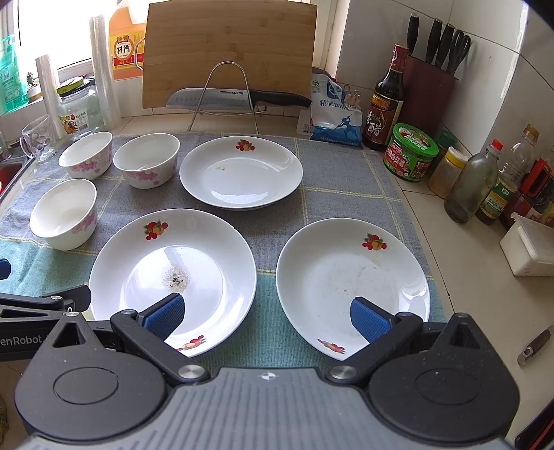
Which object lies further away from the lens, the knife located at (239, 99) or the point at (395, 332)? the knife located at (239, 99)
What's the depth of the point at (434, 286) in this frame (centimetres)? 29.9 centimetres
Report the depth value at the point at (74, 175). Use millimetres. 340 millimetres
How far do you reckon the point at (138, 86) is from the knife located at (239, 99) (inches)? 10.8 inches
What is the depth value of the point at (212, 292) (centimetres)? 26.5 centimetres
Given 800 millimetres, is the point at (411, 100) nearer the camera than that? yes
